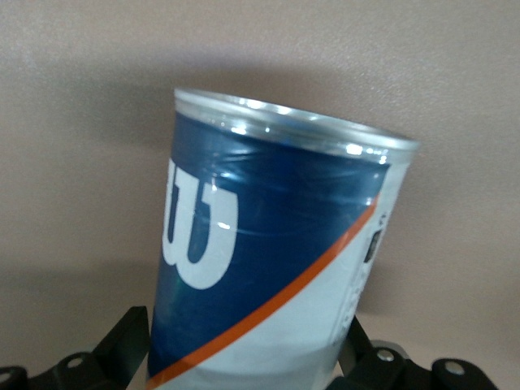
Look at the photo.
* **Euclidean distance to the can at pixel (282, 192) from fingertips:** 0.10m.
